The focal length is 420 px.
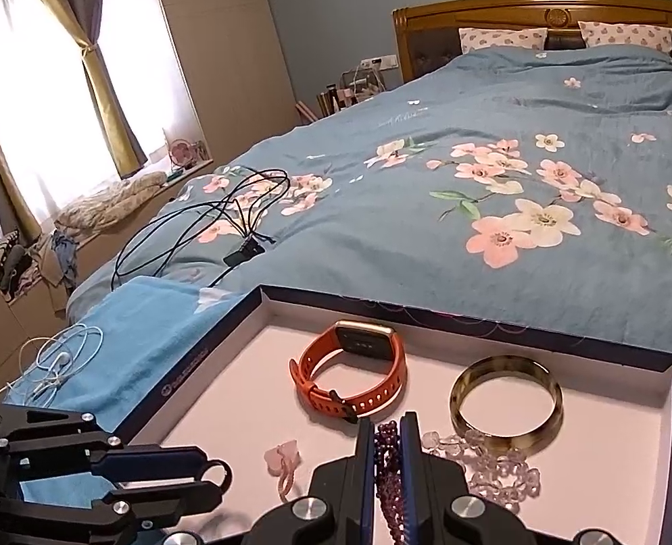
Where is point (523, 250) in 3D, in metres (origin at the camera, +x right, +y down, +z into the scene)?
(0.203, -0.028, 0.421)

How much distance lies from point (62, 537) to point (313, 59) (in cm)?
292.7

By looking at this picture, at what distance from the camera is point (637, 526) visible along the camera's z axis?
12.1cm

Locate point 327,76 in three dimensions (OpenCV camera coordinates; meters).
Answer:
(-0.086, -1.333, 2.601)

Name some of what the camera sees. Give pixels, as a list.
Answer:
- purple bead bracelet (392, 488)

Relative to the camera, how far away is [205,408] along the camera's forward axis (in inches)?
10.69

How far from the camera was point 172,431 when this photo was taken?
0.854 ft

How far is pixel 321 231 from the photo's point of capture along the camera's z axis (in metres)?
0.567

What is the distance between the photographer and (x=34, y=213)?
6.287 ft

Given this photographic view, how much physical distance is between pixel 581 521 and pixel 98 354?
43.5 cm

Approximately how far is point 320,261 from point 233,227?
0.380 metres

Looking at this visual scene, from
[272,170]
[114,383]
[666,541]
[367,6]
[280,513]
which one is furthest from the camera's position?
[367,6]

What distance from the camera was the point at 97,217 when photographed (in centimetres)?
192.5

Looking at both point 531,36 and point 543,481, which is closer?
point 543,481

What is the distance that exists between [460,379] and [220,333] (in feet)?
0.584

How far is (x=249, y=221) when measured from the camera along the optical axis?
2.804 ft

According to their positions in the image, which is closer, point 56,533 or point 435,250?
point 56,533

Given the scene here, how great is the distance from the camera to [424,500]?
0.077m
